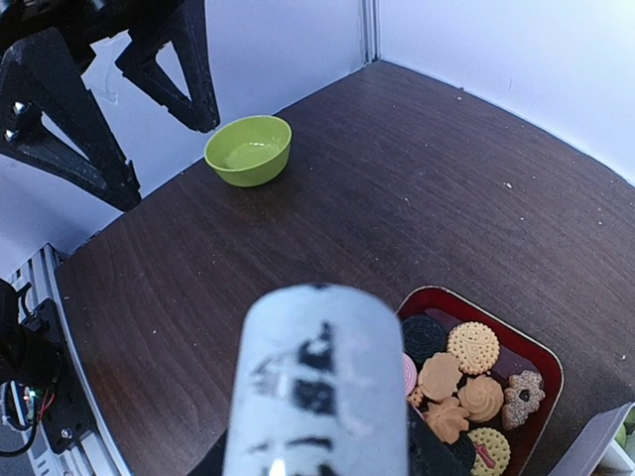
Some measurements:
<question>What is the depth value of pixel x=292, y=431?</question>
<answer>Approximately 58 mm.</answer>
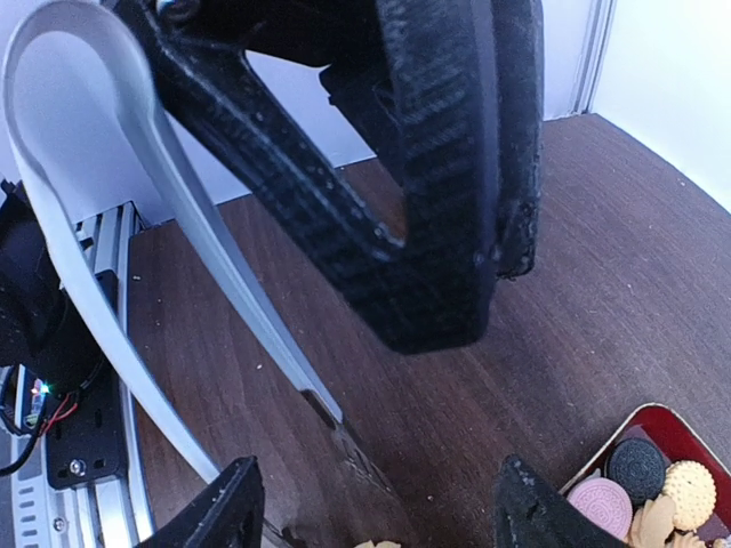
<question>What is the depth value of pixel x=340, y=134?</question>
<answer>Approximately 451 mm.</answer>
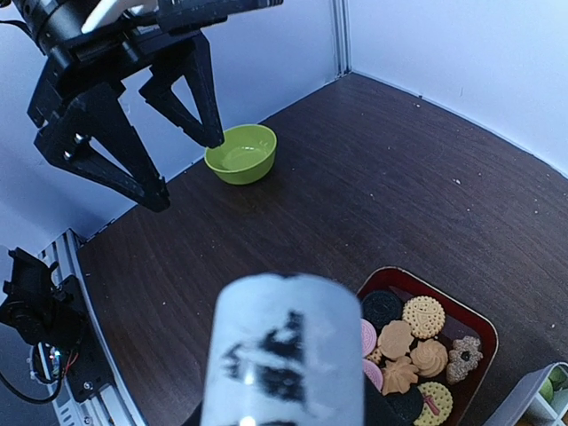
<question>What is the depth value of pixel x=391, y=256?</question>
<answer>Approximately 351 mm.</answer>
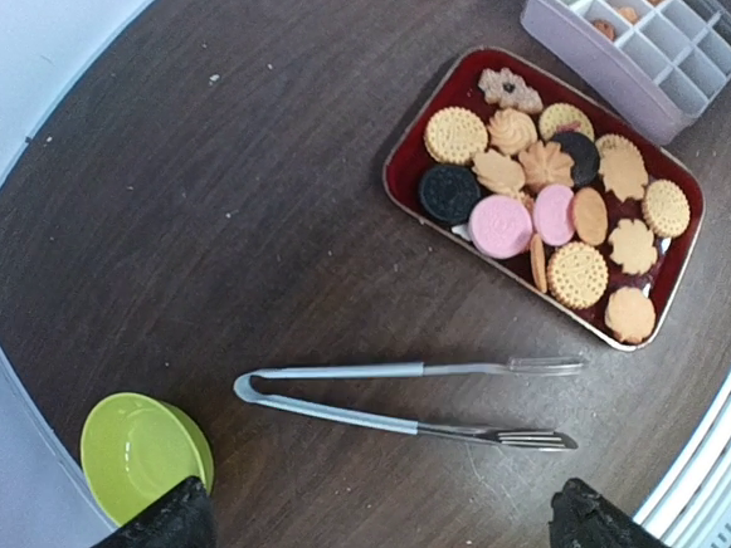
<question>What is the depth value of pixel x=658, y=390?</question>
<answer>Approximately 271 mm.</answer>
